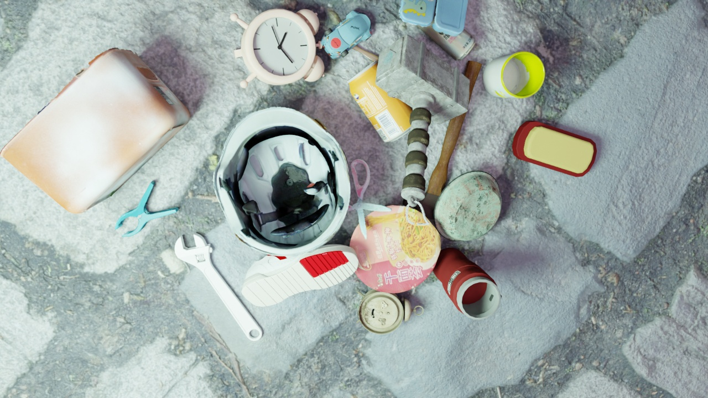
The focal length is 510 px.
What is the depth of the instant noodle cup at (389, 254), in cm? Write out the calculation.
Edge pixels: (349, 245), (441, 245)
Physical size across the line of sight ≈ 18.6 cm
Size in pixels = 441 − 349 = 92 px
Depth = focal length × physical size / size in pixels = 510 × 18.6 / 92 = 103.1 cm
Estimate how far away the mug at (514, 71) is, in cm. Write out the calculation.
Edge pixels: (483, 74), (545, 74)
Physical size across the line of sight ≈ 11.8 cm
Size in pixels = 545 − 483 = 62 px
Depth = focal length × physical size / size in pixels = 510 × 11.8 / 62 = 97.1 cm
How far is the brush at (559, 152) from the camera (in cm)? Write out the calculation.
Edge pixels: (514, 135), (594, 162)
Physical size across the line of sight ≈ 17.2 cm
Size in pixels = √((594 − 514)² + (162 − 135)²) = 84 px
Depth = focal length × physical size / size in pixels = 510 × 17.2 / 84 = 104.4 cm
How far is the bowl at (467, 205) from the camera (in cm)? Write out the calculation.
Edge pixels: (467, 172), (467, 240)
Physical size across the line of sight ≈ 13.7 cm
Size in pixels = 240 − 172 = 68 px
Depth = focal length × physical size / size in pixels = 510 × 13.7 / 68 = 102.8 cm
